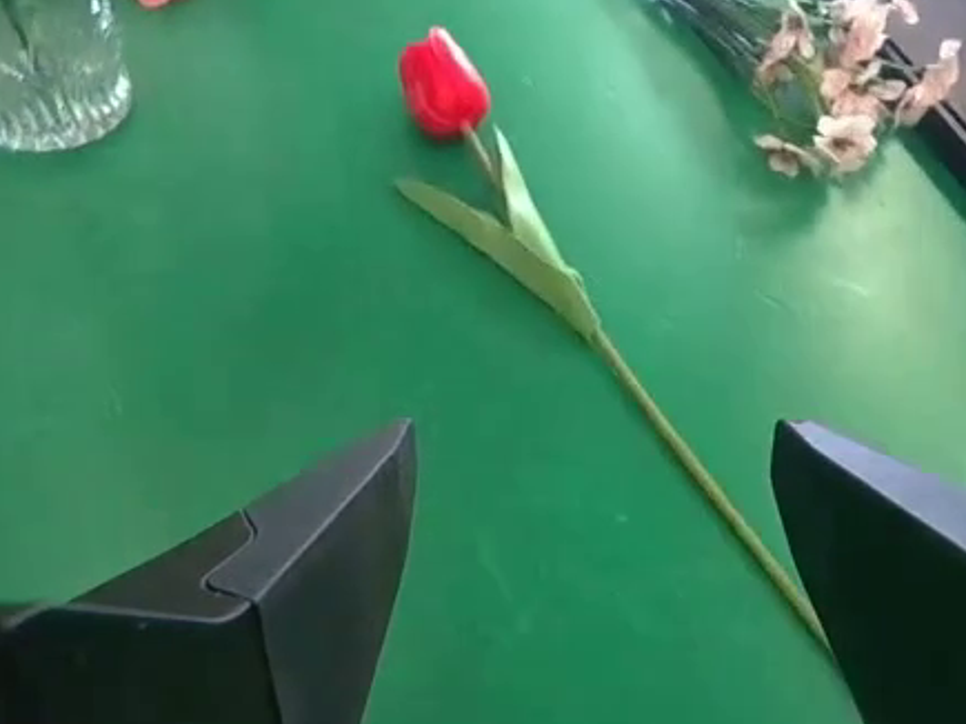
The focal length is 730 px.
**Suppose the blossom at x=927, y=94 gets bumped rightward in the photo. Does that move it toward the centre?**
no

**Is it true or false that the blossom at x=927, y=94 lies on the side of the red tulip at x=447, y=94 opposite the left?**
true

